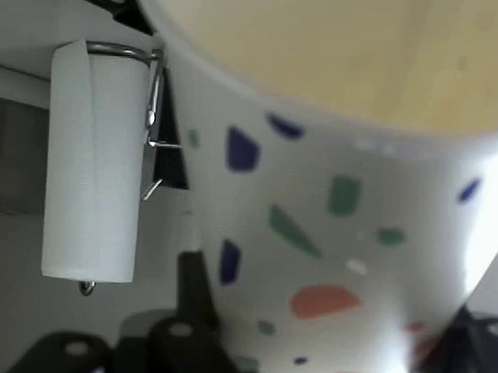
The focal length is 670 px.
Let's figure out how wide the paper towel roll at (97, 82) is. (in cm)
11.4 centimetres.
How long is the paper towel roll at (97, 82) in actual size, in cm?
27.3 centimetres.
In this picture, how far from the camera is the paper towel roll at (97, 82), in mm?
822 millimetres.
